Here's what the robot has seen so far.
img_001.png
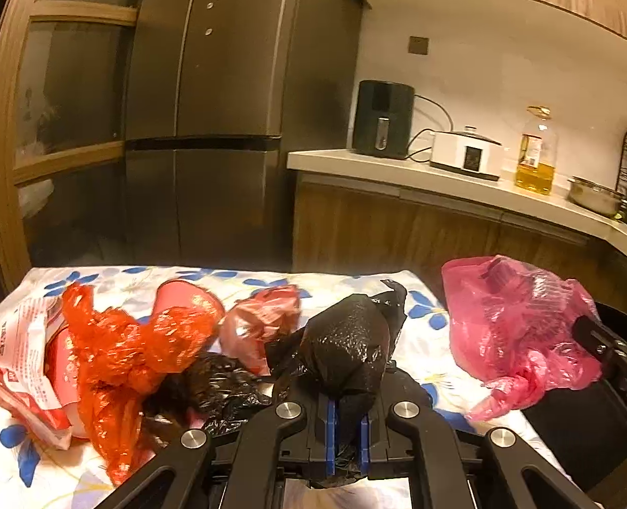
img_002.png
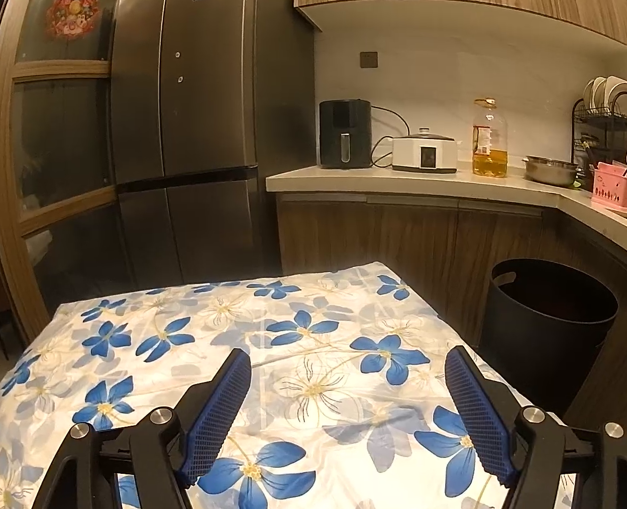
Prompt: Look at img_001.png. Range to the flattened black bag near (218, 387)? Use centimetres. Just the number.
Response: 20.1

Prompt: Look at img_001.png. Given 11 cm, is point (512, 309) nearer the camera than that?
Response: no

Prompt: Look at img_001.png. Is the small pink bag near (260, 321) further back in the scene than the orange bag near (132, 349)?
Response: yes

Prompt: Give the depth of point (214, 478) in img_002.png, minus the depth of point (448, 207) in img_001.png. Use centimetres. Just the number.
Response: -56.9

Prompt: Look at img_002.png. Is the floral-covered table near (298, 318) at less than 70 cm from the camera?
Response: yes

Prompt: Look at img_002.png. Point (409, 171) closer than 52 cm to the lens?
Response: no

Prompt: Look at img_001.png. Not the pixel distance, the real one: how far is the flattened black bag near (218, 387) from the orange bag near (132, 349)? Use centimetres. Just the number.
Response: 6.9

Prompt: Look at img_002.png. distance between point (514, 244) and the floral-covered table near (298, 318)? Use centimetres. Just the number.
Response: 78.5

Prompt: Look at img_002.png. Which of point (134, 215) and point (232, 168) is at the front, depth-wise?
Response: point (232, 168)

